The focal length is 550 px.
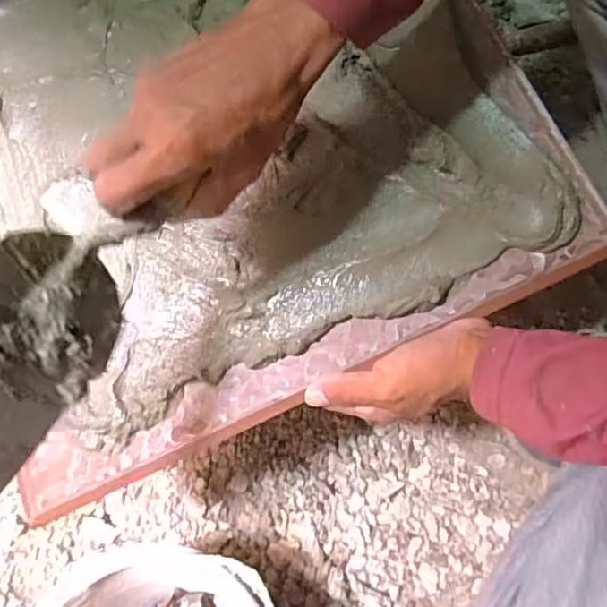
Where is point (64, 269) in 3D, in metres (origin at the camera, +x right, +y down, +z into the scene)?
(-0.129, -0.021, 0.318)

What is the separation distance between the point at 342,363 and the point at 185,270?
146 millimetres

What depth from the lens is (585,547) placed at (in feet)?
1.015

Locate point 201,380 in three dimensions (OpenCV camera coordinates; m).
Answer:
(-0.075, 0.054, 0.446)

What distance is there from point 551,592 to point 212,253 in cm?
31.2

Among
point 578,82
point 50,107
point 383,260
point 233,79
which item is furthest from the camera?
point 578,82

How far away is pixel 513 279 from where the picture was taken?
1.343 feet

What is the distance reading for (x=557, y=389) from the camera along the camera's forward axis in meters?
0.351

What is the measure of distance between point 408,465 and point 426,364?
0.280 m

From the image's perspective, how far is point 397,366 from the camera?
0.387 meters

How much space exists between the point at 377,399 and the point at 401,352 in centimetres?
3.6

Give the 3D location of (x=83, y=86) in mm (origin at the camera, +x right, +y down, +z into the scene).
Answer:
(-198, -199, 495)

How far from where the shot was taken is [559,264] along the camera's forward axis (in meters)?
0.402

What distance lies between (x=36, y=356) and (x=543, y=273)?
33.5 centimetres

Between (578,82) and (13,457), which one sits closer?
(13,457)

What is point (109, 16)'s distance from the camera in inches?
19.45

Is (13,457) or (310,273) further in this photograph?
(310,273)

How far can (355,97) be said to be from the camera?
43.9 centimetres

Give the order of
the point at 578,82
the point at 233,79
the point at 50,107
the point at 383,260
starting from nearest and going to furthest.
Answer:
the point at 233,79, the point at 383,260, the point at 50,107, the point at 578,82

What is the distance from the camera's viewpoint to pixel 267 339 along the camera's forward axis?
0.430 m

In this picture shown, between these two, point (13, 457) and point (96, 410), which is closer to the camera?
point (13, 457)

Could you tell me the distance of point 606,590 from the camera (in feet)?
0.948

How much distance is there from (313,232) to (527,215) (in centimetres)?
16.8
